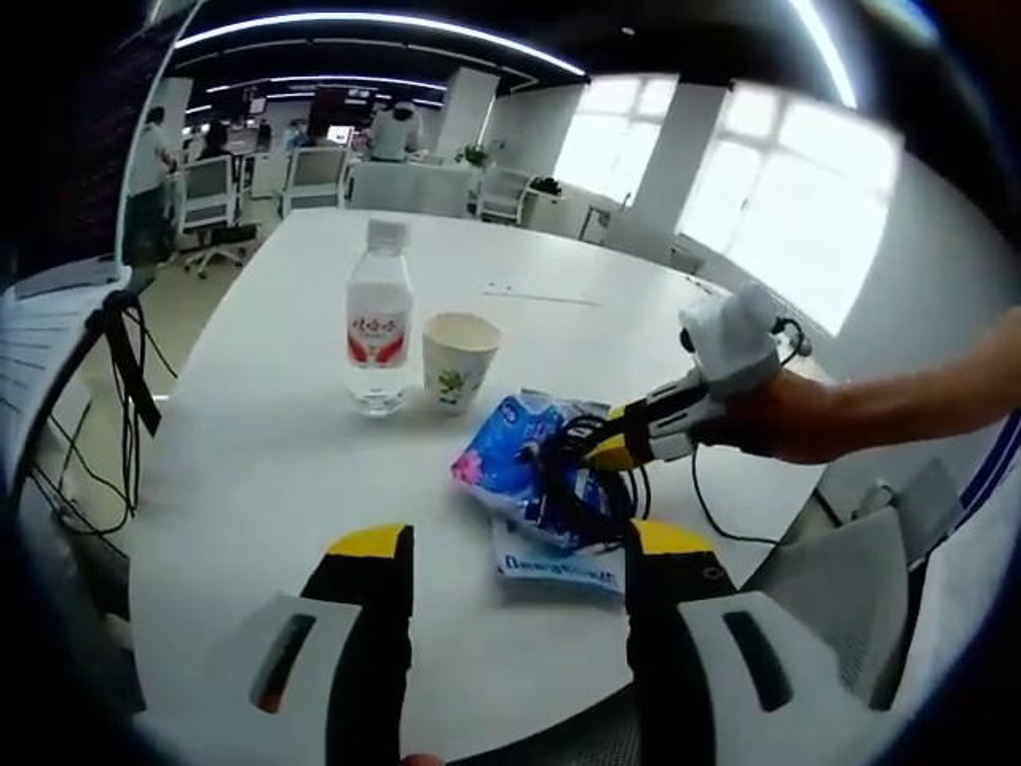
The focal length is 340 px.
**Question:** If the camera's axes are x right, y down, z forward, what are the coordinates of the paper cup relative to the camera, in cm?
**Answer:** (-5.8, -1.9, 27.9)

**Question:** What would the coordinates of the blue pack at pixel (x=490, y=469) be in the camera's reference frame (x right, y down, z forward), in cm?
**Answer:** (-2.3, 6.8, 25.2)

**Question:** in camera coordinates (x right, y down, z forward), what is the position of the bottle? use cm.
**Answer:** (-10.0, -7.0, 21.9)

